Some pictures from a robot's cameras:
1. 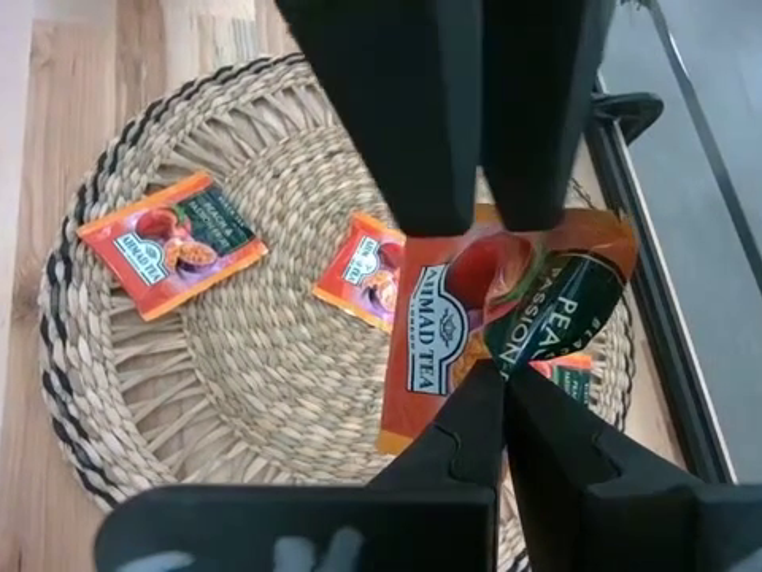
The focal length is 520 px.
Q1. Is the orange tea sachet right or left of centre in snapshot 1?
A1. left

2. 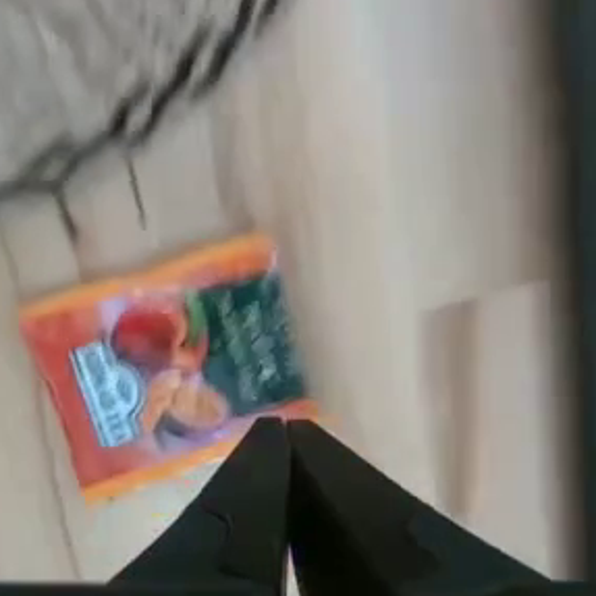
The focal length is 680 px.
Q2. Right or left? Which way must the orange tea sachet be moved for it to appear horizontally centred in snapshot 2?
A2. right

